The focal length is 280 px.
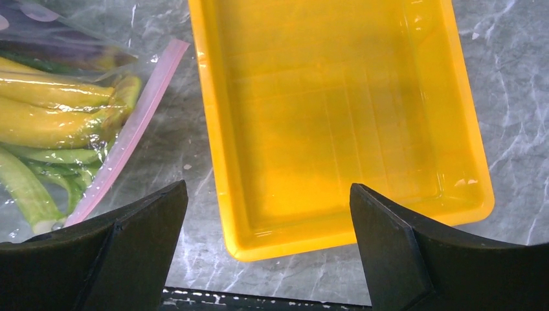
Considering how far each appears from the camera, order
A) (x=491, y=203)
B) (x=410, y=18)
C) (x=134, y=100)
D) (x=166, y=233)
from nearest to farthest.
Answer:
(x=166, y=233)
(x=134, y=100)
(x=491, y=203)
(x=410, y=18)

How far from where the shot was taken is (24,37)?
8.99 inches

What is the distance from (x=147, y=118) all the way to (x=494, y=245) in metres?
0.24

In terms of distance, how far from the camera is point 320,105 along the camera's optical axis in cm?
31.8

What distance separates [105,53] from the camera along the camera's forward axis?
0.26 meters

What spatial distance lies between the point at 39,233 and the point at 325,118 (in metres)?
0.28

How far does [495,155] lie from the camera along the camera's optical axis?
0.32 metres

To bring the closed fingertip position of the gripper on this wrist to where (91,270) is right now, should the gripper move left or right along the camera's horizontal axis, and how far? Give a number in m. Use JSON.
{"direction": "left", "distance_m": 0.044}

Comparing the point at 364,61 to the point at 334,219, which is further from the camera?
the point at 364,61

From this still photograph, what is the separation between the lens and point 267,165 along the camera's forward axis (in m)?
0.31

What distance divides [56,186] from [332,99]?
0.28m

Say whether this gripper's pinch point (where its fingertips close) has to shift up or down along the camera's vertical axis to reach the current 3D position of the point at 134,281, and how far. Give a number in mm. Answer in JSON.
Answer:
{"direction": "down", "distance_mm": 25}

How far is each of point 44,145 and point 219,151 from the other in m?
0.15

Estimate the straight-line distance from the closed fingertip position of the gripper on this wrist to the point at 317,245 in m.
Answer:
0.13

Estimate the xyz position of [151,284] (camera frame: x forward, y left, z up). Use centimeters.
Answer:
(10.8, 5.0, -5.0)

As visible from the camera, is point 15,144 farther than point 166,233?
Yes

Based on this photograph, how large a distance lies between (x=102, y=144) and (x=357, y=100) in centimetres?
25.6

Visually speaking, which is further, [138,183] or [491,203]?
[138,183]

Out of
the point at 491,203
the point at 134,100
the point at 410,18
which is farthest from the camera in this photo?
the point at 410,18

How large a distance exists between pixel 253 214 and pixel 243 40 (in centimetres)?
19.8

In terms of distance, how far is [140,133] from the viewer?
23.0 cm

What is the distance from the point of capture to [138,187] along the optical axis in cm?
31.5

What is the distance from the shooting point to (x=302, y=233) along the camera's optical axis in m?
0.27

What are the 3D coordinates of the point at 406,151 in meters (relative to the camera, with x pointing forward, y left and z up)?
(0.314, -0.142, 0.003)

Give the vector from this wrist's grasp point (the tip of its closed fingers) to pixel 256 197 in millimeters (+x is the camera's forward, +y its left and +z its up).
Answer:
(163, 20, -30)

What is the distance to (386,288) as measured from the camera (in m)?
0.10

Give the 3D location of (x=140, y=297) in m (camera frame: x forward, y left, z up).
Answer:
(0.100, 0.050, -0.051)
